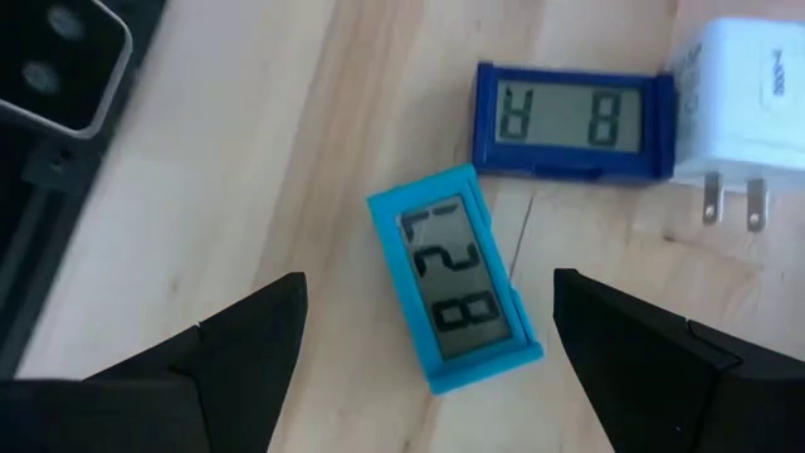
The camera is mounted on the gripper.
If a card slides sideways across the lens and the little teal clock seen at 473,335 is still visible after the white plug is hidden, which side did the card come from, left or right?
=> right
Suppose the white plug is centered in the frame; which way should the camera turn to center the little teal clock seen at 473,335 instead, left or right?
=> left
